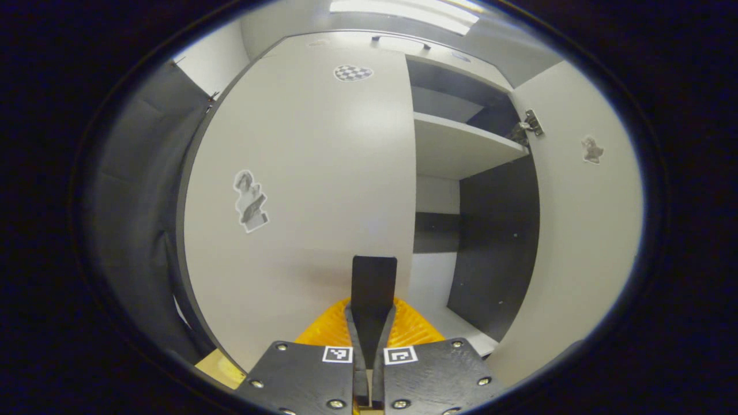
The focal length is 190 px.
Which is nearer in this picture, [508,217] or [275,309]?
[275,309]

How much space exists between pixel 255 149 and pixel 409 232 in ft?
0.596

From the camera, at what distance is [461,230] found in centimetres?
48.6

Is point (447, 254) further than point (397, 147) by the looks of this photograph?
Yes

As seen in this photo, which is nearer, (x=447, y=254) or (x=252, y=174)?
(x=252, y=174)

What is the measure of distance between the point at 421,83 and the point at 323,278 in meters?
0.400

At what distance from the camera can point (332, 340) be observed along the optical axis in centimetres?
7.8

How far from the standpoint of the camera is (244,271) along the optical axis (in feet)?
0.470

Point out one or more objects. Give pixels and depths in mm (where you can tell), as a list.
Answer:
- metal hinge [531, 124]
- dark flat handle [374, 282]: 120 mm
- white shelf [462, 151]
- grey cut-out sticker [250, 200]: 150 mm

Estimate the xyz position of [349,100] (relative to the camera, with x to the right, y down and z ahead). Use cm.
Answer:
(-2.1, -14.1, 17.1)

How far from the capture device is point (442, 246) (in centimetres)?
48.8

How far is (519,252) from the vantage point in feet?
0.860

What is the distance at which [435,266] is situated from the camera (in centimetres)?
48.4

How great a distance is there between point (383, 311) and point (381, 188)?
11.8 centimetres

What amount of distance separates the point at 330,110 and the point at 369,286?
19.3cm

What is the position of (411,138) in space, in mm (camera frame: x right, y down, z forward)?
(45, -85, 176)

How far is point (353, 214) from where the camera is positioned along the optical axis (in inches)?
6.38

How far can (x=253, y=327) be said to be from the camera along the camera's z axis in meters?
0.137
